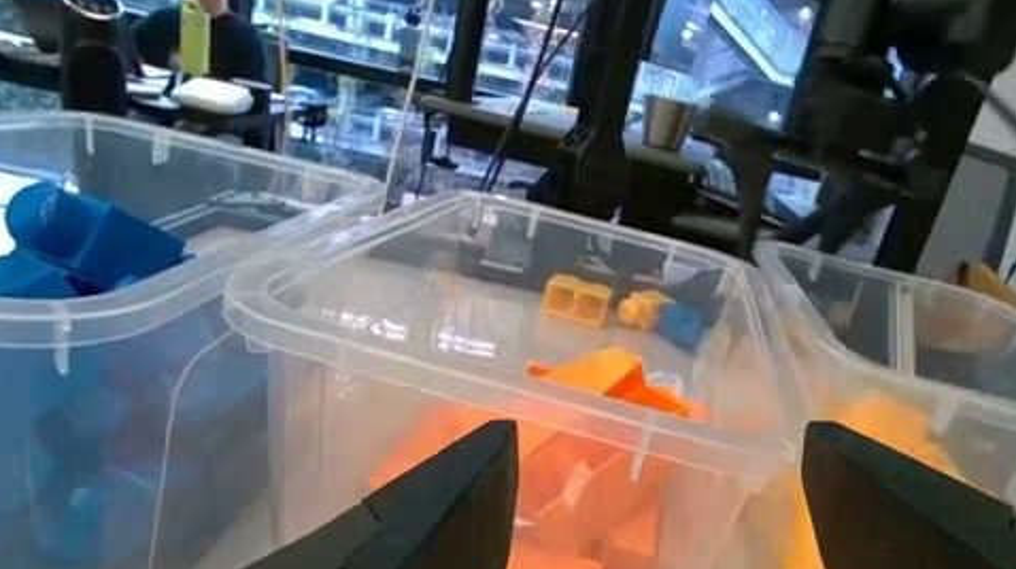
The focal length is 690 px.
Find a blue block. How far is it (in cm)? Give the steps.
Position in the image: (71, 228)
Edges: (73, 274), (109, 204)
Size in pixels = √((109 − 73)² + (274 − 204)²) = 79 px
Physical size ≈ 3.3 cm
Distance = focal length × physical size / size in pixels = 690 × 3.3 / 79 = 28.8 cm
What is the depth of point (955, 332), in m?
0.431
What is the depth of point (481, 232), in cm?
42.3
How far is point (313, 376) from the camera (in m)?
0.211
